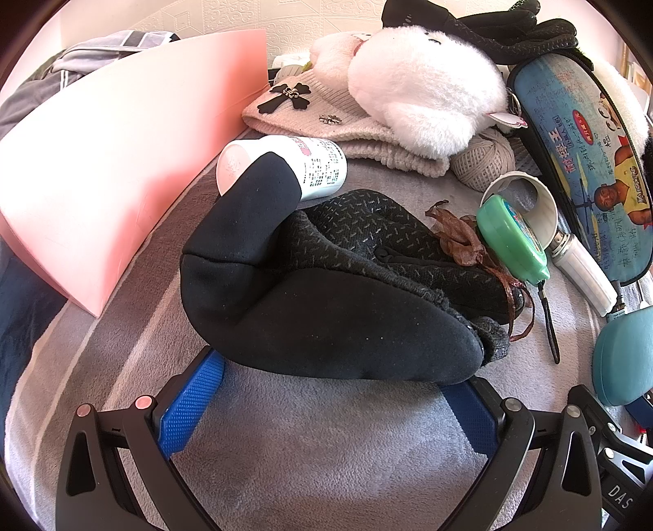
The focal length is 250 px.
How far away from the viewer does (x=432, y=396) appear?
90mm

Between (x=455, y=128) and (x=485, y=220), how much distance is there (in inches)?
2.02

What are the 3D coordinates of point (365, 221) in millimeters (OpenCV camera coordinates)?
(15, -20, 95)

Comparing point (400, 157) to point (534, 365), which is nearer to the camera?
point (534, 365)

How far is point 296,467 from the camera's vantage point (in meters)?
0.073

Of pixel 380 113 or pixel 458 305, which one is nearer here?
pixel 458 305

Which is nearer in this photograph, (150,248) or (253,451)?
(253,451)

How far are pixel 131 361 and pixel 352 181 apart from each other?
14.9 cm

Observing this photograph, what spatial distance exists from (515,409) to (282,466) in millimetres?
82

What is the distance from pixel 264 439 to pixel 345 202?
0.099 m

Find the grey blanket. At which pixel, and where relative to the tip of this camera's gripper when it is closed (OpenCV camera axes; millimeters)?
(326, 449), offset (0, 31, -52)

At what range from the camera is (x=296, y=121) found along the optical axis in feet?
0.462

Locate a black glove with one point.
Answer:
[326,294]

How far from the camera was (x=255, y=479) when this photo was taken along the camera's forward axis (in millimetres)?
68

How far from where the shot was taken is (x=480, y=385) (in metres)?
0.066

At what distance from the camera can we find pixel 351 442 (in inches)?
3.18

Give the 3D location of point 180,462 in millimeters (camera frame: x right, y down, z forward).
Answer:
(-59, 76, 68)

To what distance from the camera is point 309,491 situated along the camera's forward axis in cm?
6.7

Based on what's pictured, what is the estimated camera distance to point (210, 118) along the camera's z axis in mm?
124
